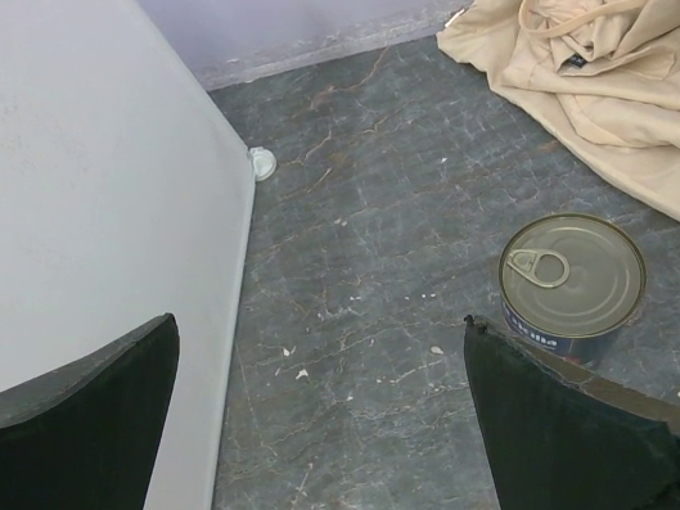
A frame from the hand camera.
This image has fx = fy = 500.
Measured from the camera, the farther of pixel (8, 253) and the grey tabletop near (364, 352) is the grey tabletop near (364, 352).
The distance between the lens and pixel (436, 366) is 38.2 cm.
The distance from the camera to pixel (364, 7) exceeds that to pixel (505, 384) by 39.9 cm.
